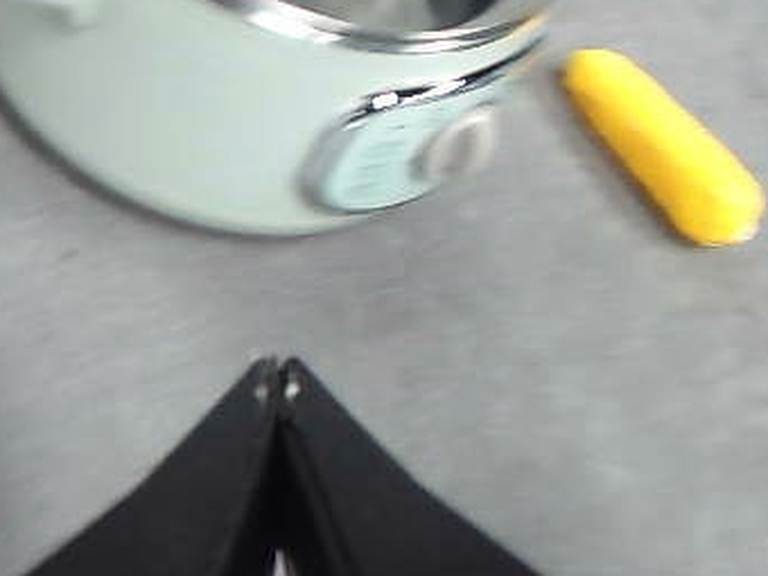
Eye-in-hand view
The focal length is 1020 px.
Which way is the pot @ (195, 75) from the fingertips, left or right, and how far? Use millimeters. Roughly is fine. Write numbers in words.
left by twenty-eight millimetres
